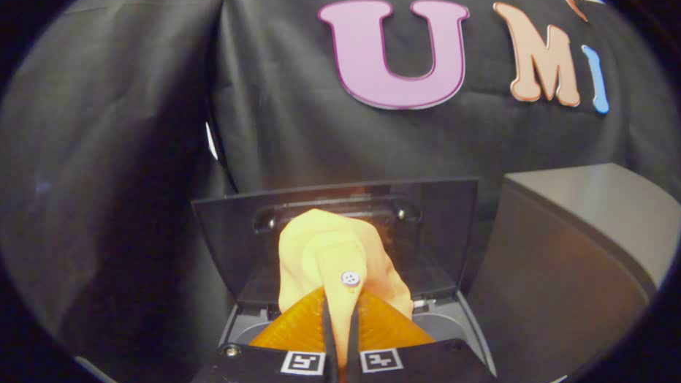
What depth would a depth sensor at the camera report for the spot at pixel 242,126? A rough figure will do. Tell me briefly. 41 centimeters or so.
How much distance separates the camera from the spot at pixel 360,130? A rough figure will do. Answer in a sentence. The depth is 49 centimeters.
what depth is the little washing machine at 440,324 at
A rough figure will do. Answer in a sentence. The little washing machine at 440,324 sits about 28 centimeters away.
Find the depth of the spot at pixel 267,148. A rough figure will do. Answer in a sentence. I'd estimate 47 centimeters.
Between the spot at pixel 202,332 and the spot at pixel 450,118, which is at greater depth? Answer in a sentence. That would be the spot at pixel 450,118.
